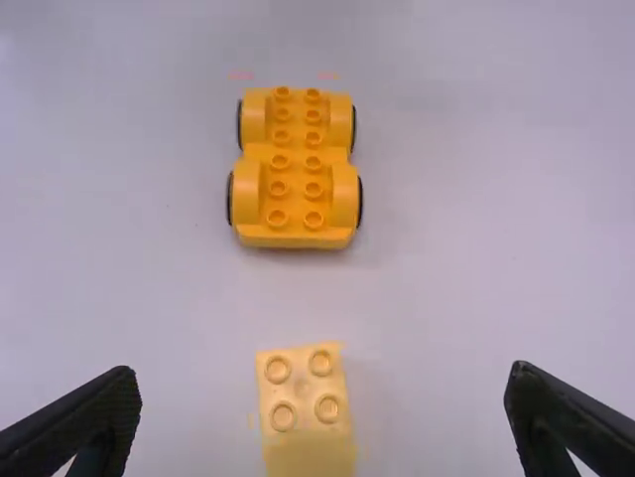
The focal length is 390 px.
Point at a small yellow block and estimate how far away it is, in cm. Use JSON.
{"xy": [306, 398], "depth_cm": 13.7}
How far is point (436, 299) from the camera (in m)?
0.182
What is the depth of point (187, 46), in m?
0.257
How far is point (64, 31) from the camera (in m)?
0.256
